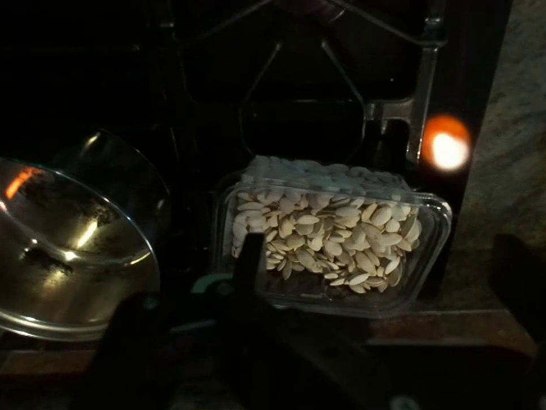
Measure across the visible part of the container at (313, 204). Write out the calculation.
True span ≈ 18.8 cm
Edges: (214, 222), (437, 253)
Span in pixels = √((437 - 214)² + (253 - 222)²) = 225 px
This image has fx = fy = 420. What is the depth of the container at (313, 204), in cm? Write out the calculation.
Depth = focal length · true span / span in pixels = 420 · 18.8 / 225 = 35.1 cm
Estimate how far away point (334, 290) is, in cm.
39.1
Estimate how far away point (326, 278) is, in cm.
38.8
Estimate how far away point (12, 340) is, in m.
0.546
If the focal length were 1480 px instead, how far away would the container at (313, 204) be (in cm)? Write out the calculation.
Depth = focal length · true span / span in pixels = 1480 · 18.8 / 225 = 123.7 cm
